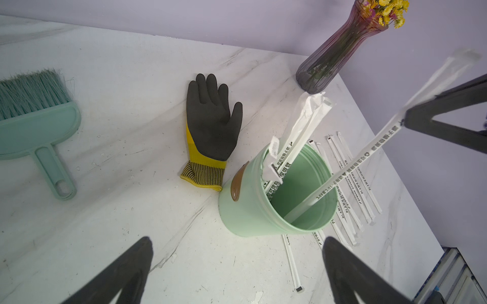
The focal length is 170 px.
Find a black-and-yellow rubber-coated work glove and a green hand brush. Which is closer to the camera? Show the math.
Black-and-yellow rubber-coated work glove: at (212, 128), depth ≈ 33.9 cm
Green hand brush: at (39, 112), depth ≈ 24.5 cm
Compare the depths: 24.5 < 33.9
Closer to the camera: green hand brush
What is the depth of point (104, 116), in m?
0.29
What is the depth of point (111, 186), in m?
0.25
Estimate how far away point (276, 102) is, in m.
0.47
